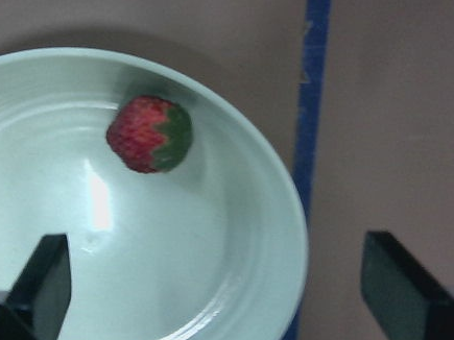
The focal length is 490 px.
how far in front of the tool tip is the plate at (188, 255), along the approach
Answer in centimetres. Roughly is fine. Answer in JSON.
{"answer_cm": 7}
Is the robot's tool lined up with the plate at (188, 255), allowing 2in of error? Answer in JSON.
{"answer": true}
